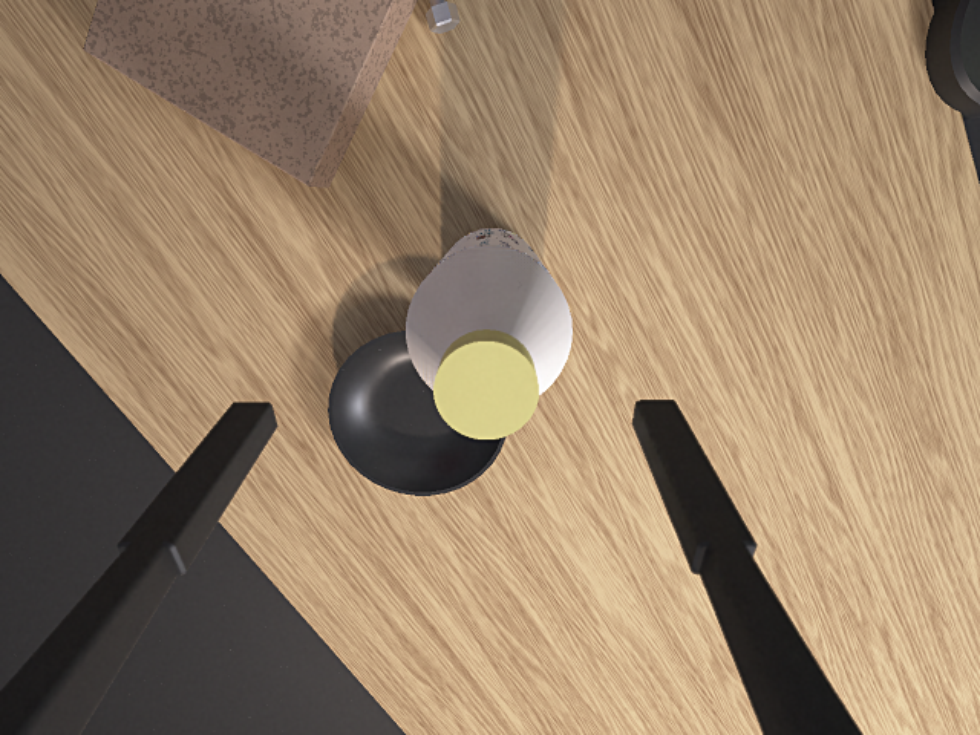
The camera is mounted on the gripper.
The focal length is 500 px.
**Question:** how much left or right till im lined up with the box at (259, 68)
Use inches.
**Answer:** Left by 4.5 inches.

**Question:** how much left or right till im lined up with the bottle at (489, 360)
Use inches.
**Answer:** Right by 0.3 inches.

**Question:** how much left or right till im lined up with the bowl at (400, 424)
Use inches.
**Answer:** Left by 2.3 inches.

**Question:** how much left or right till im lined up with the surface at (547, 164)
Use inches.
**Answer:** Right by 1.7 inches.

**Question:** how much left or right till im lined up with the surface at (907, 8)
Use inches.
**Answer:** Right by 9.6 inches.

